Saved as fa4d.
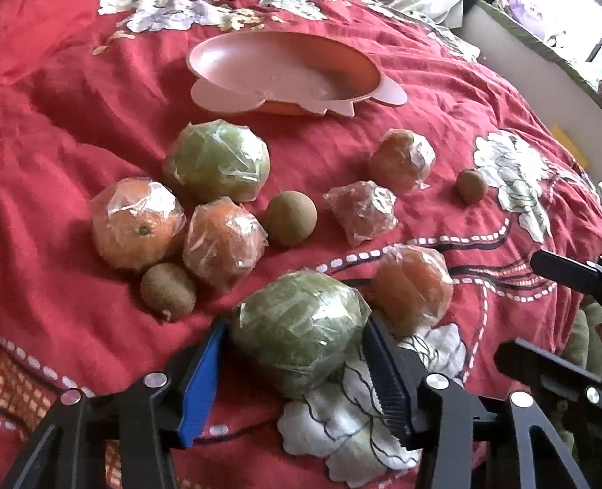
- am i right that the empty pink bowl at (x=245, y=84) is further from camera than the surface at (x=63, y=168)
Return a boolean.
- true
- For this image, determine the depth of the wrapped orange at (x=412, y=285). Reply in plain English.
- Maybe 12.3 centimetres.
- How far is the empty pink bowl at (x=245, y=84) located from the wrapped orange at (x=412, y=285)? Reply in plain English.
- Straight line: 18.6 centimetres.
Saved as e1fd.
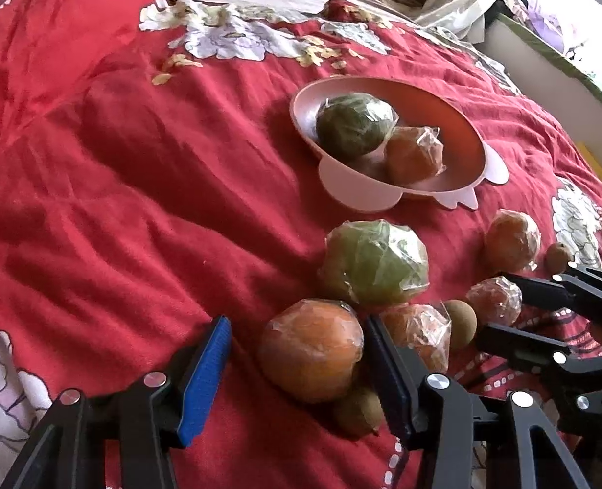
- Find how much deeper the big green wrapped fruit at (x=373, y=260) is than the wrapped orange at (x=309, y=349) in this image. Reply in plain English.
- Looks like 2.1 centimetres.
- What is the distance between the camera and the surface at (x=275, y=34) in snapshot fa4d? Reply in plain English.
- The camera is 23.3 centimetres from the surface at (x=275, y=34) in snapshot fa4d.
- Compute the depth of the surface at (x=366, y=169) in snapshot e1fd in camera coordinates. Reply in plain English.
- About 18.5 centimetres.
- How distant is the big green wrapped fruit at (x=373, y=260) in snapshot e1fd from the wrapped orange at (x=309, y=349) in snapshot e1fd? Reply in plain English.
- About 4.3 centimetres, straight-line.
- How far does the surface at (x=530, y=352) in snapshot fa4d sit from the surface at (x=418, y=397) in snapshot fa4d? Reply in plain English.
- About 6.0 centimetres.
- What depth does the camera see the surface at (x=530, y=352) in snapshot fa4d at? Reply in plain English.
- Estimated at 8.8 centimetres.
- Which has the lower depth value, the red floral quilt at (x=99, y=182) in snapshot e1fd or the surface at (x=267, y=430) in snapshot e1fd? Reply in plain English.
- The surface at (x=267, y=430) in snapshot e1fd, by the look of it.
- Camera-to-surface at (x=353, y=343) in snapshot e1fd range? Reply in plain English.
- That's 9.7 centimetres.
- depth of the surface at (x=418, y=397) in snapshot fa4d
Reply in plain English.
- It's roughly 7.2 centimetres from the lens.
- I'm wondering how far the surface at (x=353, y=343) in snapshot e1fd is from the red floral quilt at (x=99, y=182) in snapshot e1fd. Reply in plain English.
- I get 15.2 centimetres.
